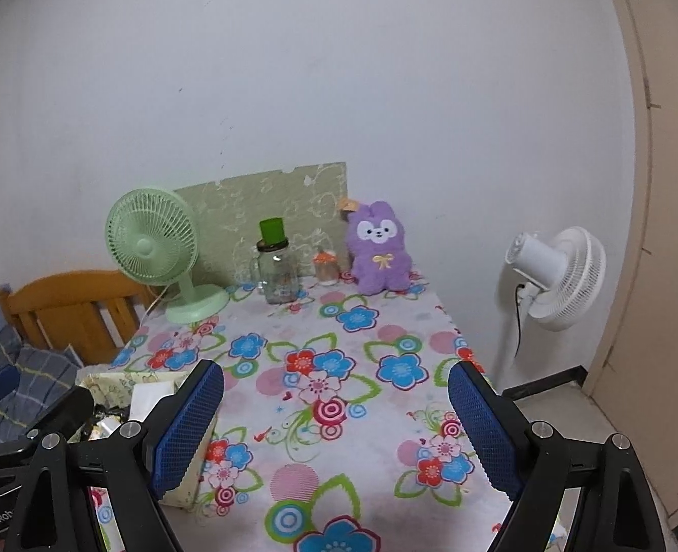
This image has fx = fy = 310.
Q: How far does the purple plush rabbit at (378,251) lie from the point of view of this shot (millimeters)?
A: Around 686 millimeters
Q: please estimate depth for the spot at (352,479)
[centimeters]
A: Around 30.3 centimeters
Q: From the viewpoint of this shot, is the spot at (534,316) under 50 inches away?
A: Yes
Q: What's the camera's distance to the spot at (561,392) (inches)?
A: Around 44.1 inches
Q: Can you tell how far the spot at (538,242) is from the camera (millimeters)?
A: Around 666 millimeters
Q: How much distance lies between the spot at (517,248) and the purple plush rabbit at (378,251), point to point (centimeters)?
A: Around 36.0 centimeters
